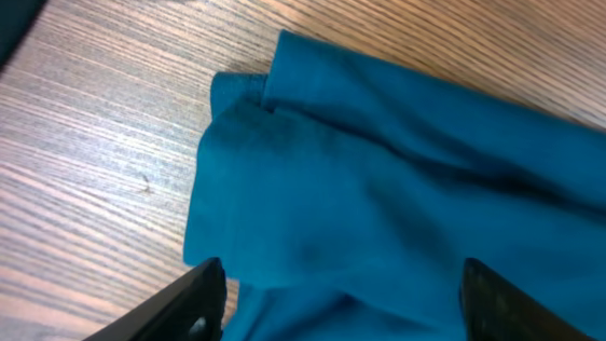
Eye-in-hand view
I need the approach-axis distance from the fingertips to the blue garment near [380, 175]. 2.5 inches
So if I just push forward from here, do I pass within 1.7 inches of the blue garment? yep
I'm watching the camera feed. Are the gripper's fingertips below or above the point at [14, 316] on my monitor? above
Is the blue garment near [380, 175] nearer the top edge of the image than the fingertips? yep
